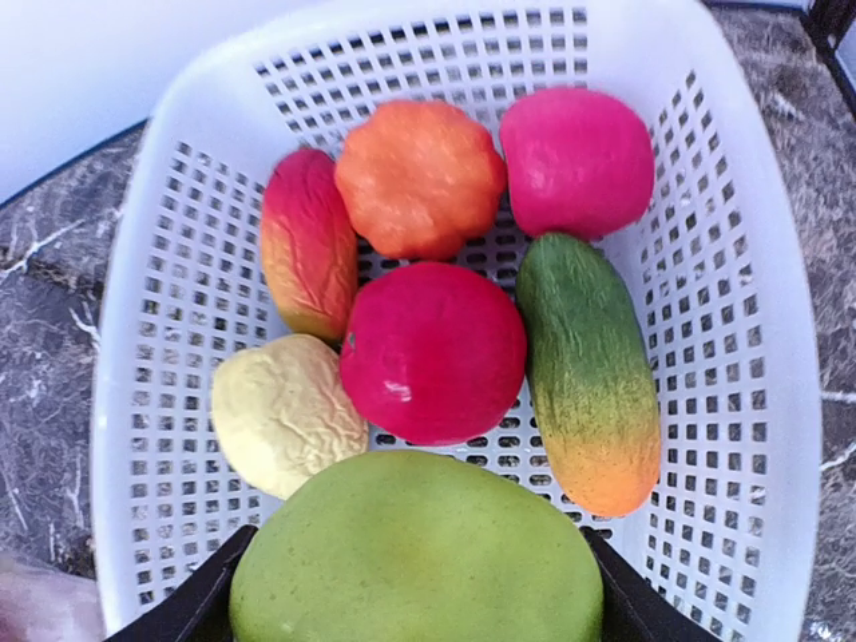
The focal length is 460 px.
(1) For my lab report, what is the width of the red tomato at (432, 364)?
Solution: That'd be about 0.072 metres.
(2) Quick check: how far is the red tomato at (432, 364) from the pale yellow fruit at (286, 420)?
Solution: Just about 0.064 metres.
